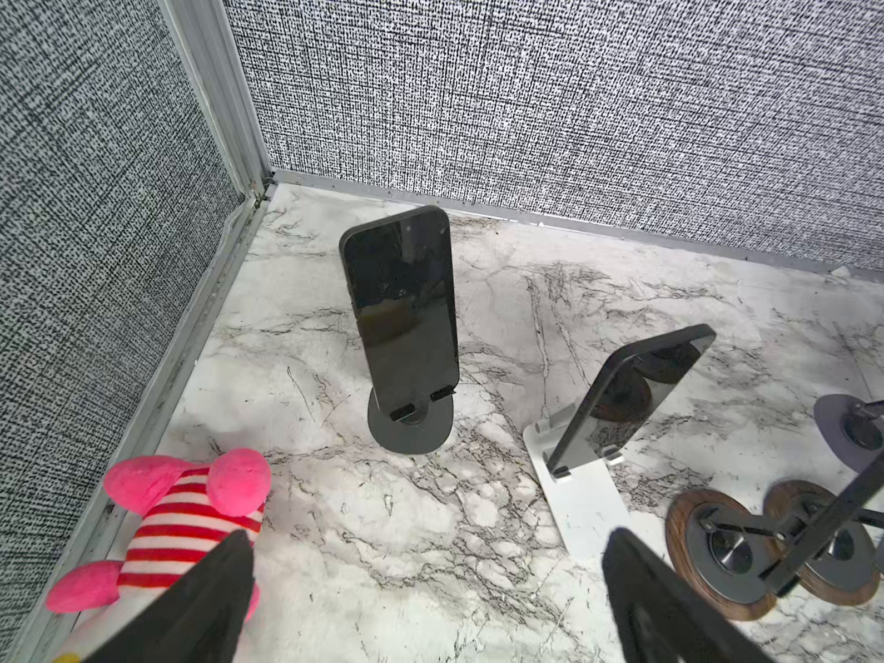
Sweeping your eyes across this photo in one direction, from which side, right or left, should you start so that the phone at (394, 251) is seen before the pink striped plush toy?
right
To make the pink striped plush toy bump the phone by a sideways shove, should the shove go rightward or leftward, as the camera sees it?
rightward
